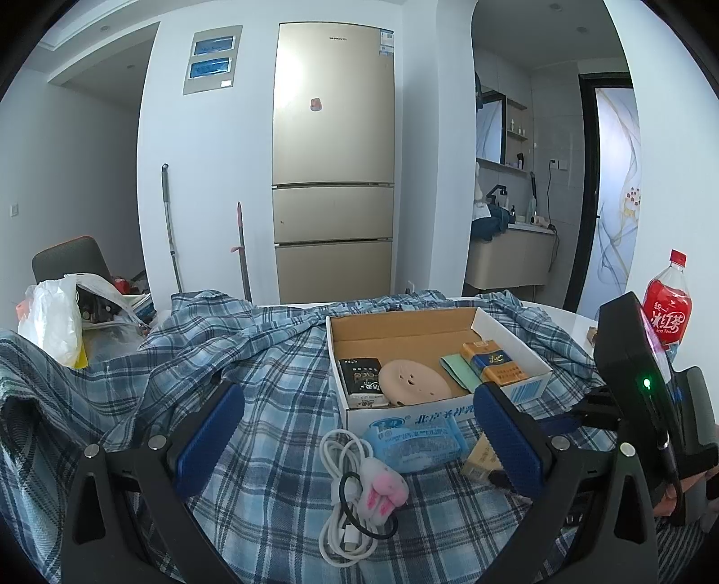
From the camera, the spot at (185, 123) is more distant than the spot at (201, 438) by 106.4 centimeters.
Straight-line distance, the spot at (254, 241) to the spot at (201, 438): 163.9 centimeters.
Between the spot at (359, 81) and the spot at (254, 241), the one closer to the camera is the spot at (359, 81).
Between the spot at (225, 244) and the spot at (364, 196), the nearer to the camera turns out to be the spot at (364, 196).
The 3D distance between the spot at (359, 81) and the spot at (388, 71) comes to 15.4 centimeters.
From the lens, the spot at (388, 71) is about 90.0 centimeters away.
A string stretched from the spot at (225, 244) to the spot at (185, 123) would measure 83.2 centimeters.
